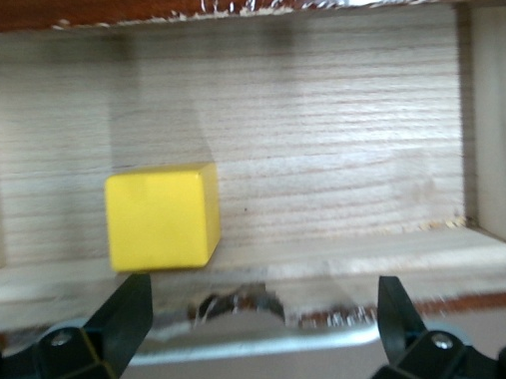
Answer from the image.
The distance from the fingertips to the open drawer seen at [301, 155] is 0.097 meters.
